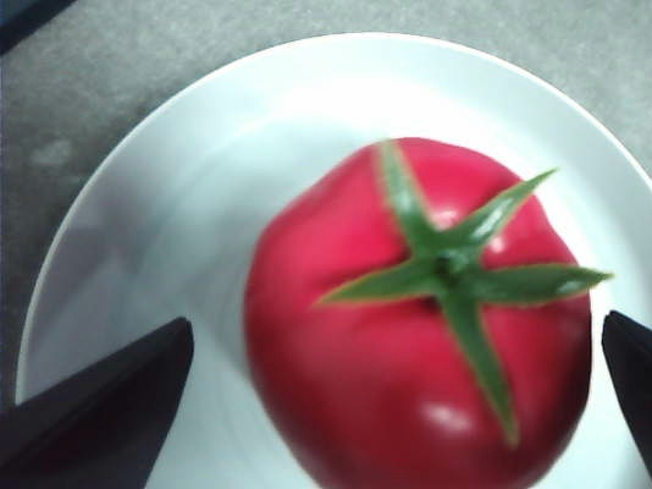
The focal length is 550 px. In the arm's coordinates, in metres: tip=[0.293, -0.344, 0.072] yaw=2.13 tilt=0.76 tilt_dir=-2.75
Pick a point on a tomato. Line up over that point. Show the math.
Tomato: at (416, 319)
Going straight down, the gripper lands at: (404, 329)
Error right in the picture ≈ -0.002 m
Error up in the picture ≈ -0.002 m
Picture right, in the arm's axes = (cos(yaw), sin(yaw)) = (cos(2.13), sin(2.13)) = (-0.531, 0.848)
Picture up, in the arm's axes = (-sin(yaw), cos(yaw)) = (-0.848, -0.531)
Move = error right × picture right + error up × picture up = -0.002 × (-0.531, 0.848) + (-0.002) × (-0.848, -0.531) = (0.003, -0.001) m
Target = tip + move = (0.293, -0.344) + (0.003, -0.001) = (0.296, -0.345) m
Length of the move = √(0.003² + (-0.001)²) = 0.003 m
Lined up already (within 0.02 m)? 0.003 < 0.02, so yes
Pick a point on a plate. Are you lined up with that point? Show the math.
Plate: at (183, 182)
Going straight down, the gripper lands at: (404, 329)
Error right in the picture ≈ -0.060 m
Error up in the picture ≈ 0.047 m
Picture right, in the arm's axes = (cos(yaw), sin(yaw)) = (cos(2.13), sin(2.13)) = (-0.531, 0.848)
Picture up, in the arm's axes = (-sin(yaw), cos(yaw)) = (-0.848, -0.531)
Move = error right × picture right + error up × picture up = -0.060 × (-0.531, 0.848) + 0.047 × (-0.848, -0.531) = (-0.008, -0.076) m
Target = tip + move = (0.293, -0.344) + (-0.008, -0.076) = (0.285, -0.420) m
Length of the move = √((-0.008)² + (-0.076)²) = 0.076 m
Lined up (within 0.02 m)? 0.076 ≥ 0.02, so no
